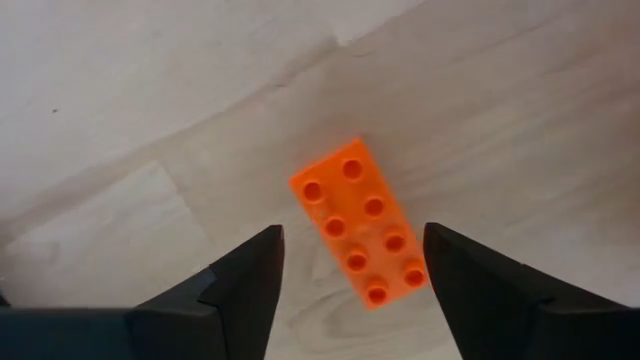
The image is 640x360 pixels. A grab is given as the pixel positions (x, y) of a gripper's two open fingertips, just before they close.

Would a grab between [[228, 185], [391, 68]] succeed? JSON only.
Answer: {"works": false, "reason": "slips"}

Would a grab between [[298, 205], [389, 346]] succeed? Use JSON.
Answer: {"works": false, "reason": "finger_hits_object"}

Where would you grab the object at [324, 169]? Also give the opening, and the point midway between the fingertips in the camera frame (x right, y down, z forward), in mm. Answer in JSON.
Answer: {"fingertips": [[307, 244], [420, 186]], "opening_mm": 53, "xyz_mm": [17, 14, 135]}

